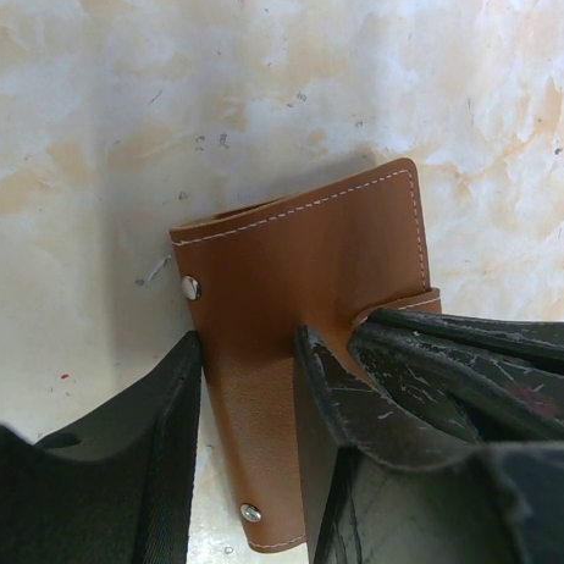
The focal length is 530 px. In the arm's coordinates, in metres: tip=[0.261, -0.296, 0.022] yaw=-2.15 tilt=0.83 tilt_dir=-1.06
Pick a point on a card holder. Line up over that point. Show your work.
Card holder: pixel (309, 259)
Spot straight below the gripper: (249, 339)
Gap right in the image ≈ 0.015 m
Gap up in the image ≈ 0.023 m
Image right, in the arm's axes = (cos(yaw), sin(yaw)) = (cos(-2.15), sin(-2.15)) = (-0.547, -0.837)
Image up, in the arm's axes = (-sin(yaw), cos(yaw)) = (0.837, -0.547)
Move = gap right × image right + gap up × image up = 0.015 × (-0.547, -0.837) + 0.023 × (0.837, -0.547) = (0.011, -0.025) m
Goal = tip + move = (0.261, -0.296) + (0.011, -0.025) = (0.272, -0.321) m
Length of the move = √(0.011² + (-0.025)²) = 0.027 m
Lined up before the move (within 0.02 m)? 0.027 ≥ 0.02, so no
